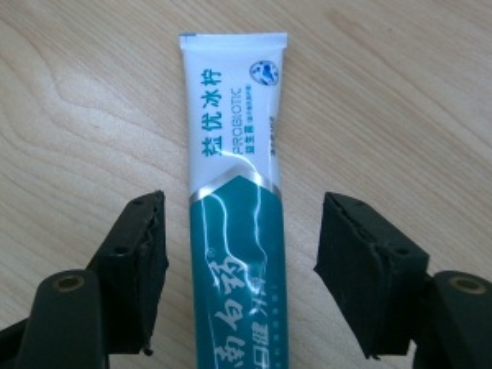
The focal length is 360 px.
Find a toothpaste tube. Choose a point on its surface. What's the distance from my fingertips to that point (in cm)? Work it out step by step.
Where the fingertips would meet: at (240, 224), depth ≈ 11.2 cm
Toothpaste tube: at (236, 204), depth ≈ 13.0 cm
Forward = object depth − fingertip depth = 13.0 − 11.2 = 1.8 cm
Right of the fingertips ≈ 0.0 cm
Down from the fingertips ≈ -0.6 cm
Total distance = √(forward² + right² + down²) = √(1.8² + 0.0² + (-0.6)²) = 1.9 cm
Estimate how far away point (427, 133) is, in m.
0.157
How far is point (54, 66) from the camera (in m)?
0.159
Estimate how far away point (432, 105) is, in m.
0.159
